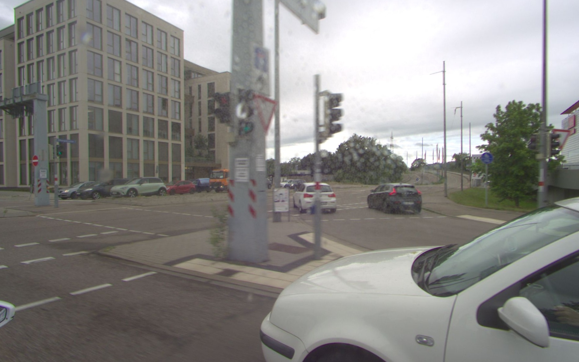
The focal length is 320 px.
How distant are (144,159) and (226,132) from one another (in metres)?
20.9

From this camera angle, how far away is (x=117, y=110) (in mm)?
46122

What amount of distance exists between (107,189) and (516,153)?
31947 mm

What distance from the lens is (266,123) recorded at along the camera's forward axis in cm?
614

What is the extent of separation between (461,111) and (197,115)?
52997mm

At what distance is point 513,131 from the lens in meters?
23.7

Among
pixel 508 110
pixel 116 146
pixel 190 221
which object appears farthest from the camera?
pixel 116 146

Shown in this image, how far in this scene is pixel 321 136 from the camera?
243 inches

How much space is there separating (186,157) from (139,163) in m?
12.2

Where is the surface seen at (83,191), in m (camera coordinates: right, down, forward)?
(-15.57, 0.73, 24.53)

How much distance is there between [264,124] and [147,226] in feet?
22.9

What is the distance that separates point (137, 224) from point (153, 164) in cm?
4392

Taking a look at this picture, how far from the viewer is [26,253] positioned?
694 cm

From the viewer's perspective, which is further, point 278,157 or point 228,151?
point 228,151

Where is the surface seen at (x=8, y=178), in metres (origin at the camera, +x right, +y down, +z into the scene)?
(-44.85, -0.43, 52.27)

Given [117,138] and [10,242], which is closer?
[10,242]

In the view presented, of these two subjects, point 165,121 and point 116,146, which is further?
point 165,121

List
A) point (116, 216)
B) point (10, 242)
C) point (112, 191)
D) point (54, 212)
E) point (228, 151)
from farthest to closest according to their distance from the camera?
1. point (228, 151)
2. point (112, 191)
3. point (54, 212)
4. point (116, 216)
5. point (10, 242)

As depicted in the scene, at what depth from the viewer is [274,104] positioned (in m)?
6.44

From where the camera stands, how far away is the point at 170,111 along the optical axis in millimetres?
54293

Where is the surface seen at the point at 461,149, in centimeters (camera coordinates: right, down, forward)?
(2246, -395, 4121)

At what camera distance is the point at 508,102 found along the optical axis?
1026 inches

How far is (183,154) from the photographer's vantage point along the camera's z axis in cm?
5690
